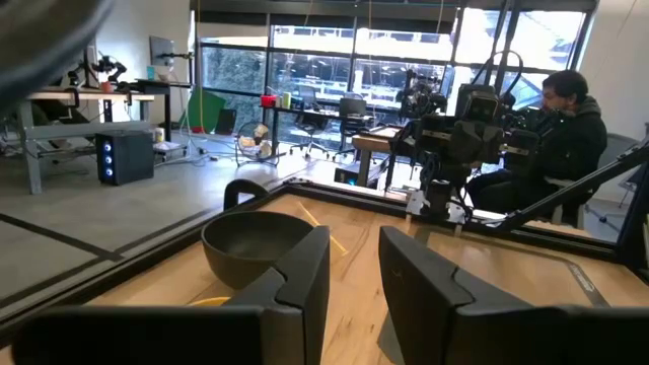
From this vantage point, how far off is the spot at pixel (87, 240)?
about 2.150 m
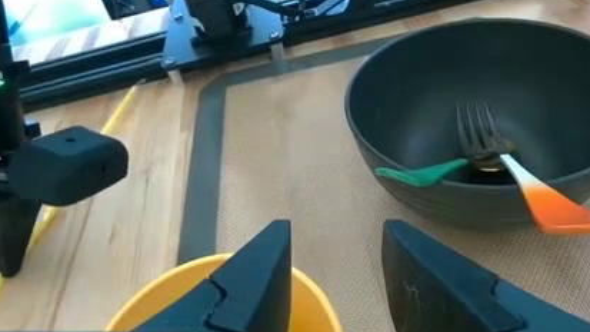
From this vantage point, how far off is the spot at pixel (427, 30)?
about 0.304 m
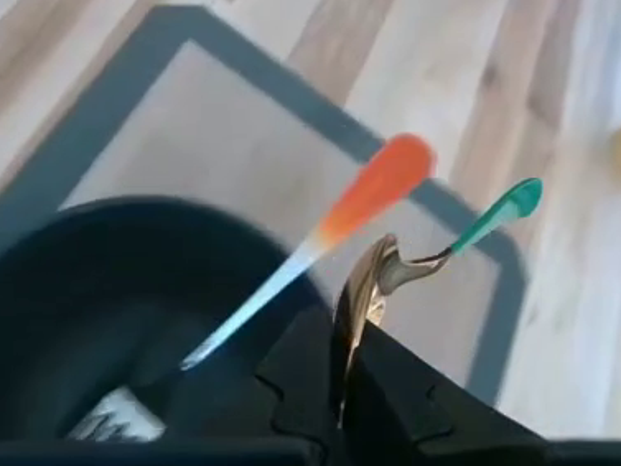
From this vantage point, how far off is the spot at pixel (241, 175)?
about 0.290 m
